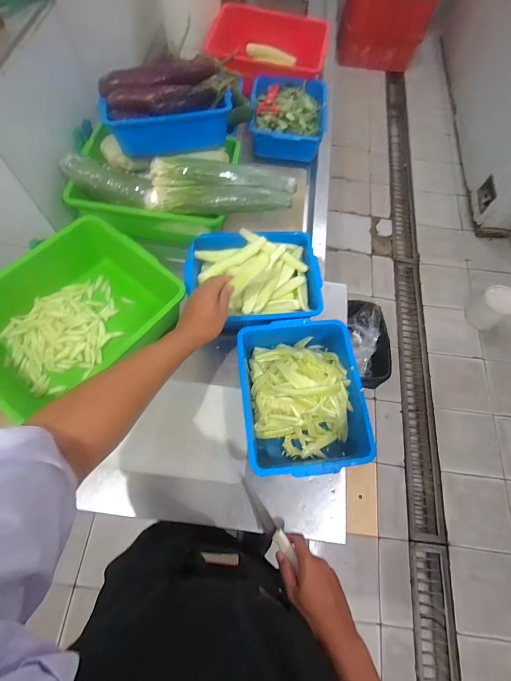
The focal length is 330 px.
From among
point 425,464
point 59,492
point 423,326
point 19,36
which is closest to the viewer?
point 59,492

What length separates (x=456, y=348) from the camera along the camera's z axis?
177.2cm

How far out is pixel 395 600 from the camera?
1.32 m

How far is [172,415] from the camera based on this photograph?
0.70 metres

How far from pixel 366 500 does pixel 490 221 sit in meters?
1.72

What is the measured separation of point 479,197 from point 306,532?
216.3 cm

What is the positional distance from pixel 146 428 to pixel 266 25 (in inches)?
60.49

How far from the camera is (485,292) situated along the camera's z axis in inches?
68.08

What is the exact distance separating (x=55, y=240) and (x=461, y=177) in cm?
238.4

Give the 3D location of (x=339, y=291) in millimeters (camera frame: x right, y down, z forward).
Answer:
(225, -131, 871)

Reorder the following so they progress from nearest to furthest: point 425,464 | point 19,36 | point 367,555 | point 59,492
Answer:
point 59,492
point 19,36
point 367,555
point 425,464

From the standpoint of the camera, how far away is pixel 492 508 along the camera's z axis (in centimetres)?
148.6

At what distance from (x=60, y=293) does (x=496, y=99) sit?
2392mm

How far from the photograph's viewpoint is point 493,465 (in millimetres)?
1547

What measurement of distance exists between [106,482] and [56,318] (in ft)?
1.24

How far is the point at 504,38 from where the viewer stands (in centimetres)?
175.5

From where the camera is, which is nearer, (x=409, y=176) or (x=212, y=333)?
(x=212, y=333)

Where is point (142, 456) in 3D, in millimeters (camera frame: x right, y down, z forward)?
(-230, 235, 664)

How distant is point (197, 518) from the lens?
0.62 metres

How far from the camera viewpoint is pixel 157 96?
758 mm

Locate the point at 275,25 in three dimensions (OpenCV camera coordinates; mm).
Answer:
(76, -1219, 1265)

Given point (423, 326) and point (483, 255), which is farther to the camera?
point (483, 255)

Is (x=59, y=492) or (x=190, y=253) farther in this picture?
(x=190, y=253)
